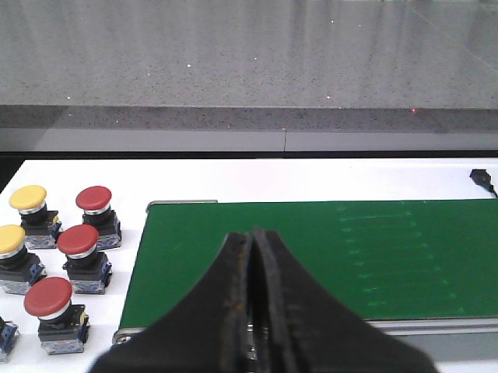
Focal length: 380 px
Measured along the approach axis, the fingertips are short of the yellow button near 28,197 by 299 millimetres.
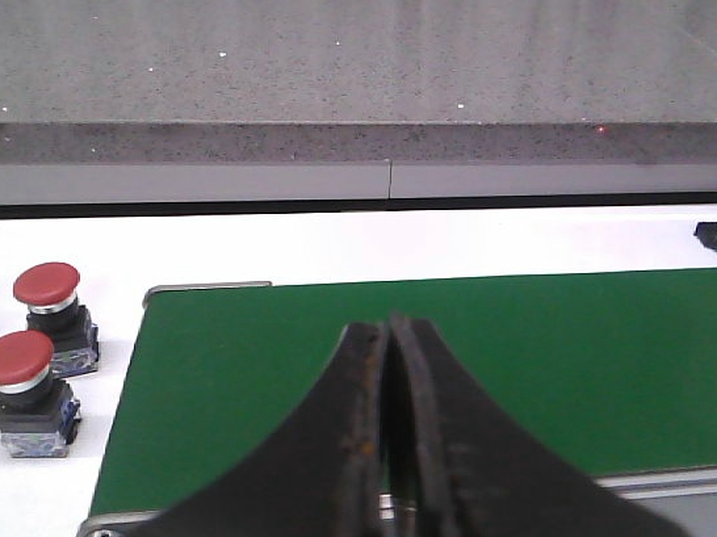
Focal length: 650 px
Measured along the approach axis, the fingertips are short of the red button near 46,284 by 272 millimetres.
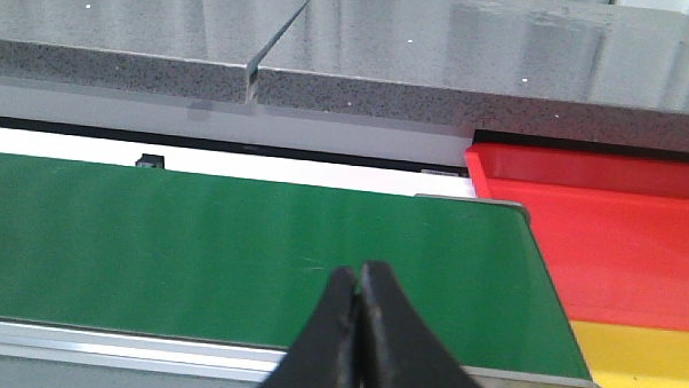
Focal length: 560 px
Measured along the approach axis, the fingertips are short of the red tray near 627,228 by 342 millimetres.
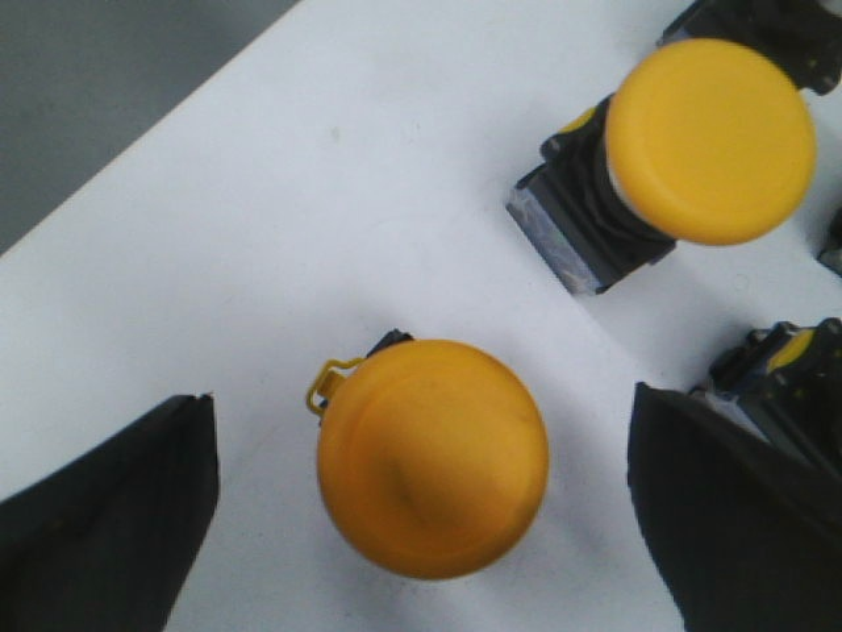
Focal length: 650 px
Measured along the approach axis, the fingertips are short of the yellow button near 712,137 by 21 millimetres.
